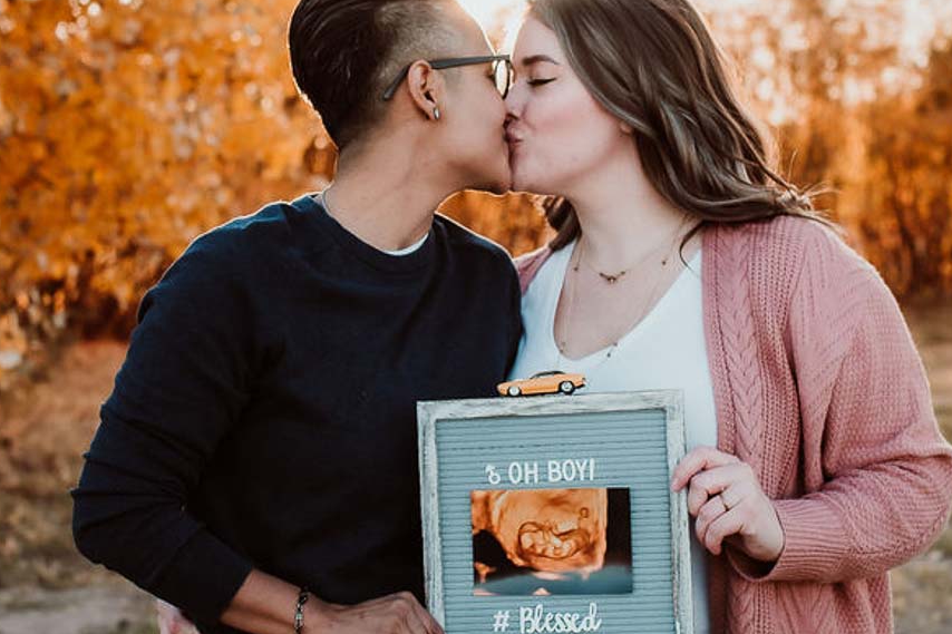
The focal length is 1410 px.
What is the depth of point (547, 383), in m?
2.207
